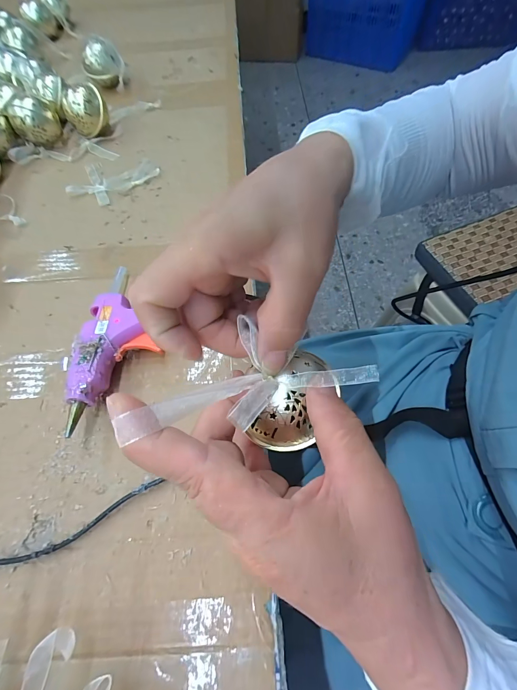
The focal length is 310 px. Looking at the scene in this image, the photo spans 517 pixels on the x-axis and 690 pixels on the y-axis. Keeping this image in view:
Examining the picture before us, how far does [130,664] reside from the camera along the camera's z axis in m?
0.177

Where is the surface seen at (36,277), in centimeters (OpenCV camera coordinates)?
(-22.7, -6.9, 32.1)

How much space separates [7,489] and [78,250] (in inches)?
9.20

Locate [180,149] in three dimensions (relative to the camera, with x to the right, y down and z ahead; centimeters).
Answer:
(-10.5, -26.3, 42.3)

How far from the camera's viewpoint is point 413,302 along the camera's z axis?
0.769 meters

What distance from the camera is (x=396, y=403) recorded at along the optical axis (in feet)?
1.137

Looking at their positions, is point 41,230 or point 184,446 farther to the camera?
point 41,230

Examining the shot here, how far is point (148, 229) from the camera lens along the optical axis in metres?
0.347

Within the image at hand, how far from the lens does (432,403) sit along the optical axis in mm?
314

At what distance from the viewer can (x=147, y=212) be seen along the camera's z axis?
361 millimetres

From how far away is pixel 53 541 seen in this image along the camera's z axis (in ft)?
0.681

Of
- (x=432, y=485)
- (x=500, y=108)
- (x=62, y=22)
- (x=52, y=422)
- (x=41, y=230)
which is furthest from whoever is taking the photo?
(x=62, y=22)

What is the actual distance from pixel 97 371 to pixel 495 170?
1.086 ft

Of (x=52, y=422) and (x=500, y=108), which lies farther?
(x=52, y=422)

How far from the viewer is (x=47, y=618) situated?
7.43 inches

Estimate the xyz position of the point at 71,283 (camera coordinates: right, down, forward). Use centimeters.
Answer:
(-18.8, -6.2, 31.5)

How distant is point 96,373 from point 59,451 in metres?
0.064

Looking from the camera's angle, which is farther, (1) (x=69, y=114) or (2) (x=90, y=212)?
(1) (x=69, y=114)

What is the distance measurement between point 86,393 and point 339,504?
194 mm

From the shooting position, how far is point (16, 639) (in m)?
0.184

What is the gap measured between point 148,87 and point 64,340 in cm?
49.1

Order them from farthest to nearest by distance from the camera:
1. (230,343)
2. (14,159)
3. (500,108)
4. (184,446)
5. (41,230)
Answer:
(14,159) > (41,230) > (500,108) > (230,343) > (184,446)

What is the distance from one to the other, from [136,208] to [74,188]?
84 millimetres
